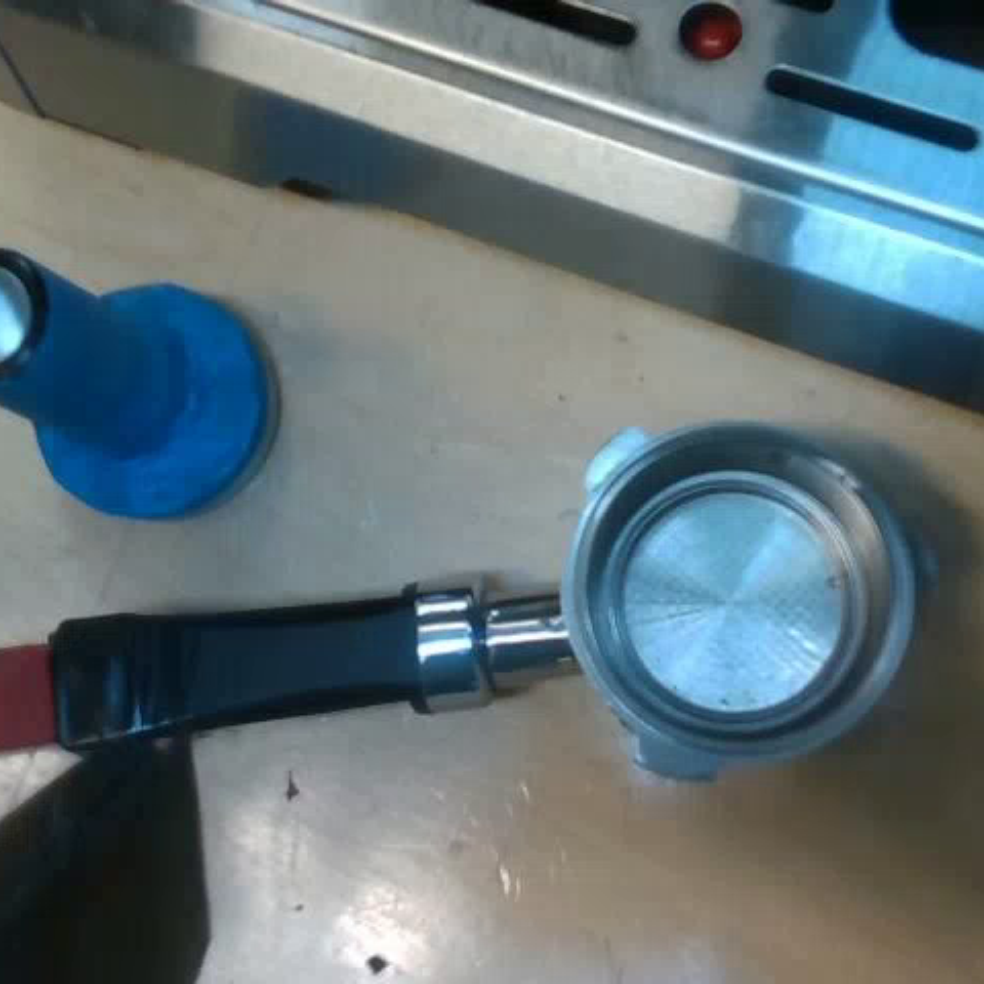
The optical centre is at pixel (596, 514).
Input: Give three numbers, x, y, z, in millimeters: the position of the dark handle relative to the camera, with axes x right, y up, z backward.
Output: [-88, -30, -240]
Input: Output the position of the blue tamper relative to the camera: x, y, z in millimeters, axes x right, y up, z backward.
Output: [-87, 25, -241]
